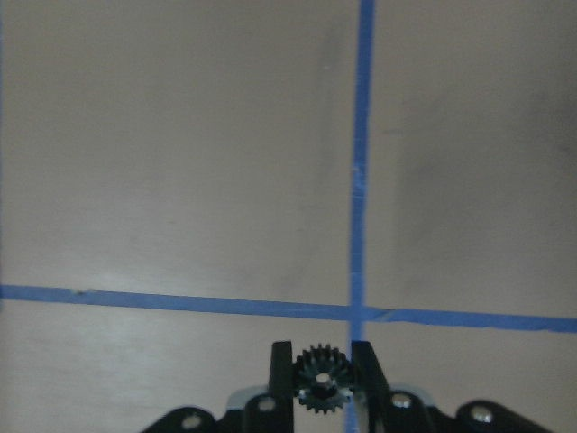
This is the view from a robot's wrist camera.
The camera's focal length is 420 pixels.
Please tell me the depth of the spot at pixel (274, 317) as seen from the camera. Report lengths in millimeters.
280mm
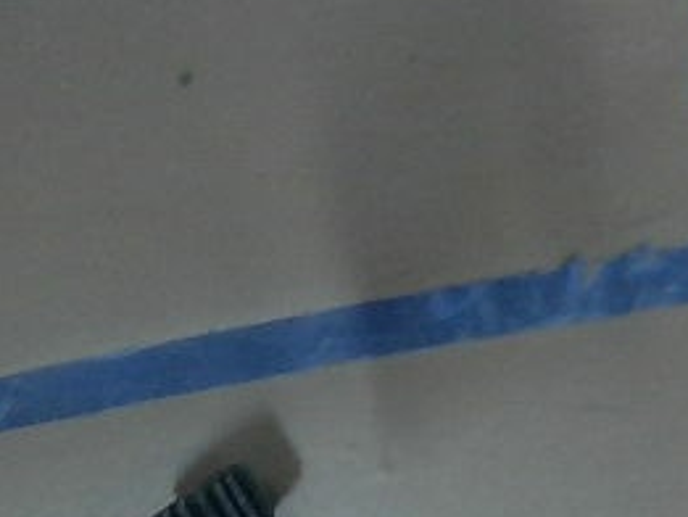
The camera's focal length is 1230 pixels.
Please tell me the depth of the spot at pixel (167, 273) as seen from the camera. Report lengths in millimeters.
224mm
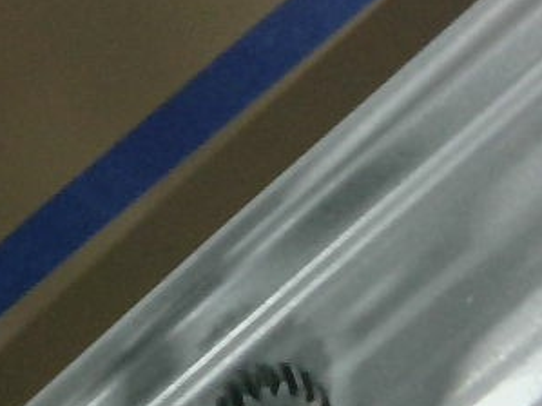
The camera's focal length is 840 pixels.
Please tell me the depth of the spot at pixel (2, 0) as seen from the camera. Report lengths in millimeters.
144mm
